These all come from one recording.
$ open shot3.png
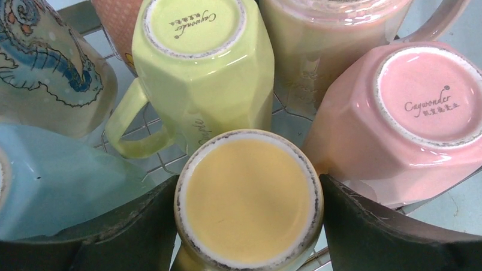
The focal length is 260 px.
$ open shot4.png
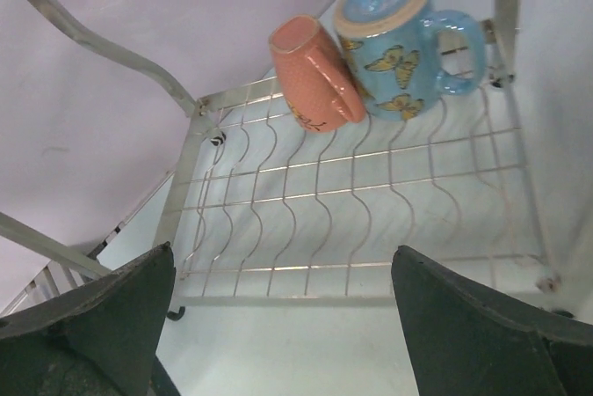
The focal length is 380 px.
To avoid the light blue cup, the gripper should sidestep left.
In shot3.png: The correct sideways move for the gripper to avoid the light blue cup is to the right.
